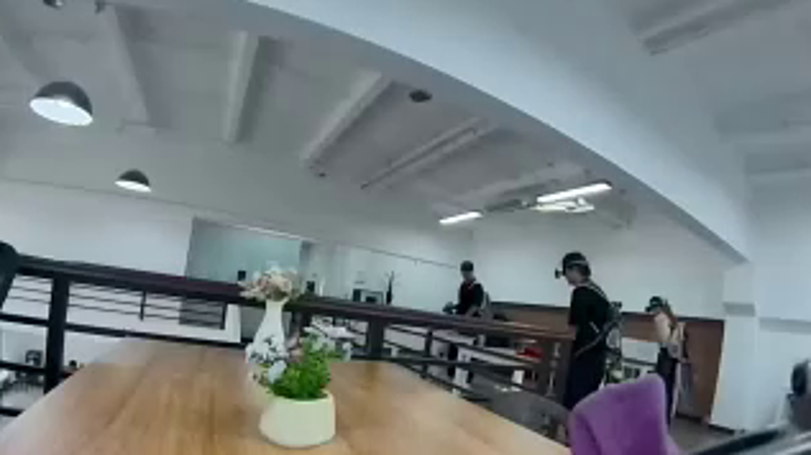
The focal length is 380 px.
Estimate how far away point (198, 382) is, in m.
0.847
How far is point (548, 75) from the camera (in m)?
1.991
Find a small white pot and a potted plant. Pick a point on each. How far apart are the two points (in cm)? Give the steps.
Small white pot: at (295, 425), depth: about 57.8 cm
Potted plant: at (295, 374), depth: about 59.5 cm
Offset across the image: about 7.9 cm
Depth offset = 59.5 - 57.8 = 1.7 cm
Total distance = sqrt(offset across the image^2 + depth offset^2) = sqrt(7.9^2 + 1.7^2) = 8.1 cm
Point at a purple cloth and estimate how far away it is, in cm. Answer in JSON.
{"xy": [620, 433], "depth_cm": 18.6}
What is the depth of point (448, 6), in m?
1.730
